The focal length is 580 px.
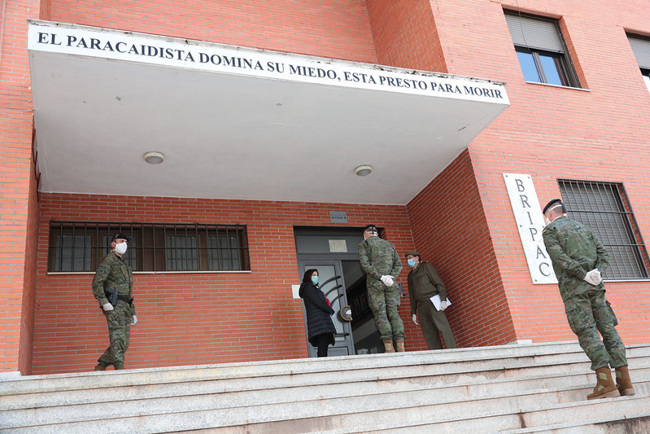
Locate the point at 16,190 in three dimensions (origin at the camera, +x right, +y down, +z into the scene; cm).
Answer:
(-329, -28, 614)

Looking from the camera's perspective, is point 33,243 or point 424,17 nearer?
point 33,243

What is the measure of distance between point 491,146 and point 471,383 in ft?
15.3

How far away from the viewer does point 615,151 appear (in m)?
9.73

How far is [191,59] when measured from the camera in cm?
623

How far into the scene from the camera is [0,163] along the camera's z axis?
616 cm

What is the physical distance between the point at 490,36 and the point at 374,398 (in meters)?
6.94

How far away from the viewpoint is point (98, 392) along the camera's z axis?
4.66 meters

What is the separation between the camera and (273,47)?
32.9 ft

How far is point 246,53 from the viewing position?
21.4 ft

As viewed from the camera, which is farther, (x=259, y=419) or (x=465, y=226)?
(x=465, y=226)

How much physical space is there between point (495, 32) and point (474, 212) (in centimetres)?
336

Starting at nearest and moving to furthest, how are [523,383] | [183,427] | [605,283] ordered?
1. [183,427]
2. [523,383]
3. [605,283]

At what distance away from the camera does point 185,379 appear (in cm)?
496

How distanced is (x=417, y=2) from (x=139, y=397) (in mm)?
7661

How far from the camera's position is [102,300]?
6461 millimetres

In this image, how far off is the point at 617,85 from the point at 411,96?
17.6ft

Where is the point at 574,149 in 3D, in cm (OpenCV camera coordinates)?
(408, -110, 941)

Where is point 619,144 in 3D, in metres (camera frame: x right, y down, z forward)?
(5.02, -1.23, 9.83)

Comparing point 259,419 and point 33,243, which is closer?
point 259,419

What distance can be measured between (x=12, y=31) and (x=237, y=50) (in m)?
2.77

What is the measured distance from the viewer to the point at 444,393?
505 centimetres

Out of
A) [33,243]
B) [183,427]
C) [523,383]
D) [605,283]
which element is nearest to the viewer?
[183,427]
